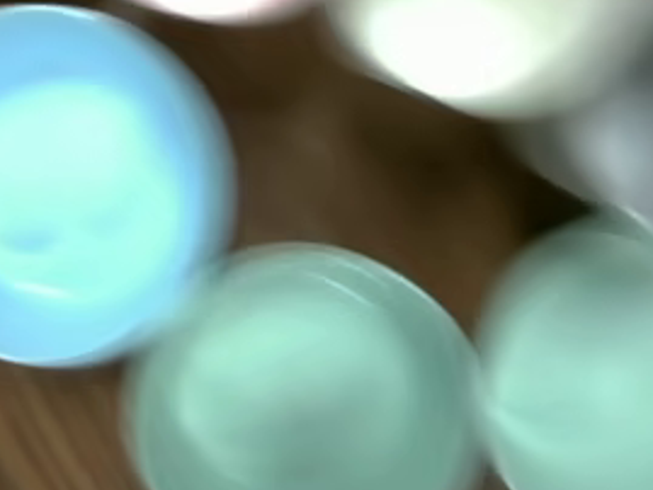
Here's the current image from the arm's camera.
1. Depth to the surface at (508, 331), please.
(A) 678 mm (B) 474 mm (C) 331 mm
C
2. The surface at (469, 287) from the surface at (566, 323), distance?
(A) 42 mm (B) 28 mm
A
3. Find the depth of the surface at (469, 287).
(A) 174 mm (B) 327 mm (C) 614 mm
B
